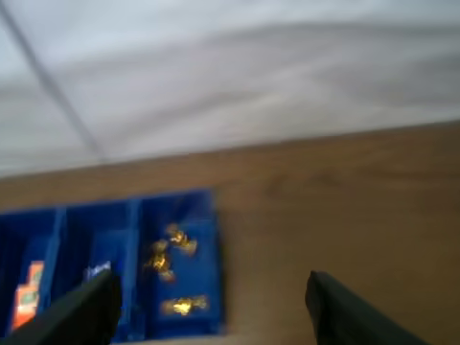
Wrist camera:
(1) Relative to my gripper, is the gold candies @ (161, 261) on the left or the right?
Solution: left
(2) how far sideways is the tray @ (0, 235) from the tool tip
In mm, please. Number only. Positive means right.
Solution: -284
